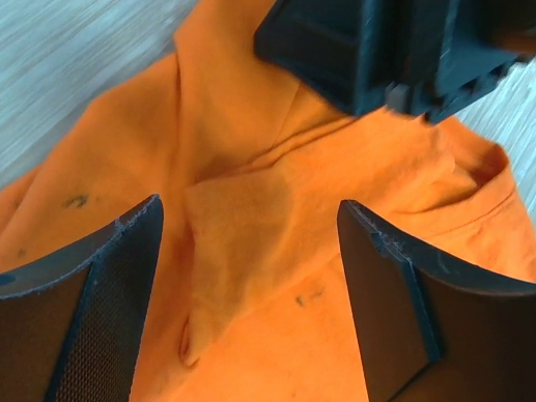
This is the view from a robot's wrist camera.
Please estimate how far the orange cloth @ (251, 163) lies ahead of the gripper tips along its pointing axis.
Roughly 3.1 cm

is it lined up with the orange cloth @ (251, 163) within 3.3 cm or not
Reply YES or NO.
YES

